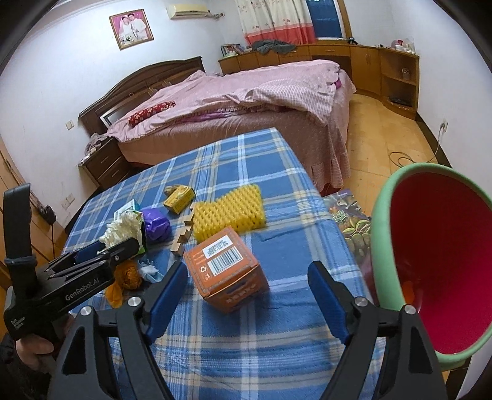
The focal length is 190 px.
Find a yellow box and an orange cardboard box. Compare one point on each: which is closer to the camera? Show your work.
Yellow box: pixel (183, 195), depth ≈ 25.1 cm
Orange cardboard box: pixel (228, 275), depth ≈ 11.6 cm
Comparison: 11.6 < 25.1
Answer: orange cardboard box
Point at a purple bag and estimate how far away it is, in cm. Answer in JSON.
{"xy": [157, 225], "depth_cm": 21.2}
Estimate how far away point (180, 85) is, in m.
1.89
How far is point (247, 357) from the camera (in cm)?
11.5
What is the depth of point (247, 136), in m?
0.36
